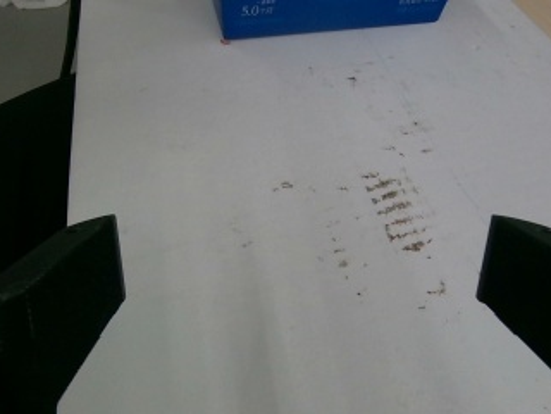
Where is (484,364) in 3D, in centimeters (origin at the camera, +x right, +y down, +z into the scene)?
(12.6, 9.5, 22.8)

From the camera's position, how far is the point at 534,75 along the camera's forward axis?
1.256 ft

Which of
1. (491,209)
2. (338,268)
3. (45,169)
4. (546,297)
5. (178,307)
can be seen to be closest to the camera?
(546,297)

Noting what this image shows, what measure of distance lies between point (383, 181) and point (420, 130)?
7.2cm

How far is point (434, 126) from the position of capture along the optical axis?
0.334m

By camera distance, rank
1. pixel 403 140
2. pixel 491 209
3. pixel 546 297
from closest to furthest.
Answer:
pixel 546 297
pixel 491 209
pixel 403 140

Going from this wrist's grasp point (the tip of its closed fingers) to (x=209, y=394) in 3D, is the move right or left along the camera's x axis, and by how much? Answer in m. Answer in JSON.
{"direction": "left", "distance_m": 0.044}

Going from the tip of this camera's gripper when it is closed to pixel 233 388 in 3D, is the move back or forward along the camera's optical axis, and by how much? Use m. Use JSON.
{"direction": "forward", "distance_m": 0.101}

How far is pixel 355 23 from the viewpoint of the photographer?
40.1 cm

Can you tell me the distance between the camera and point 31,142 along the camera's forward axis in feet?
1.408

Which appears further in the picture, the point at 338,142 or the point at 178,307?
the point at 338,142

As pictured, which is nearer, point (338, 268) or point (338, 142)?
point (338, 268)

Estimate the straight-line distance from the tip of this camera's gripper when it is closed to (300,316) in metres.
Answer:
0.141

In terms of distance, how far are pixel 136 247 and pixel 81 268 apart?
0.189 m

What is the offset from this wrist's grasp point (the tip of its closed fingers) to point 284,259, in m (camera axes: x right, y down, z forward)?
(0.000, 0.030, 0.146)

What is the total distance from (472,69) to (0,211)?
20.44 inches

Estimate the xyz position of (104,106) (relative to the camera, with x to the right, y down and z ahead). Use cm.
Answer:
(-15.1, -8.9, 32.6)

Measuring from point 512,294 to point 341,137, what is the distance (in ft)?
0.816

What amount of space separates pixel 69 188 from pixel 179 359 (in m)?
0.155

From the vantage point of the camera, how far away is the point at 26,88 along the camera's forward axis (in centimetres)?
120.3

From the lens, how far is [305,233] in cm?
27.0

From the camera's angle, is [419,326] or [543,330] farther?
[419,326]

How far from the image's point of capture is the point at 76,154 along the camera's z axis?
296 mm

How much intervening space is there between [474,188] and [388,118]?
3.71 inches

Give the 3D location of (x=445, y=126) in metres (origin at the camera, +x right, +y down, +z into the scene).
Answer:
(0.151, -0.071, 0.336)

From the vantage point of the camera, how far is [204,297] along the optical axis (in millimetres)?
241

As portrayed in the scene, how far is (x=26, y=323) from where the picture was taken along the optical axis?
2.37 inches
